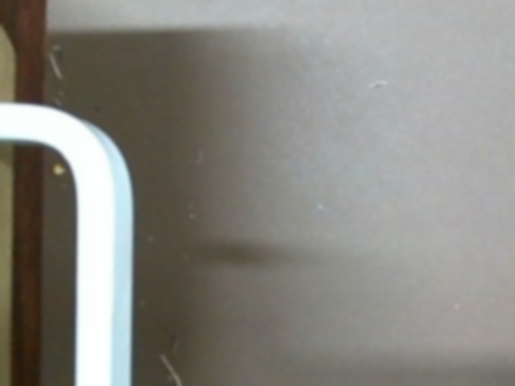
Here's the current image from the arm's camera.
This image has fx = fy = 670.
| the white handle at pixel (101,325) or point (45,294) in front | The white handle at pixel (101,325). |
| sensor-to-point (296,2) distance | 278 mm. |
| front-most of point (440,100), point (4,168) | Point (4,168). |
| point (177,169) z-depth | 287 mm. |
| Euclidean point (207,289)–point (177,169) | 52 mm. |
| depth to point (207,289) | 283 mm. |
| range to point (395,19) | 269 mm. |
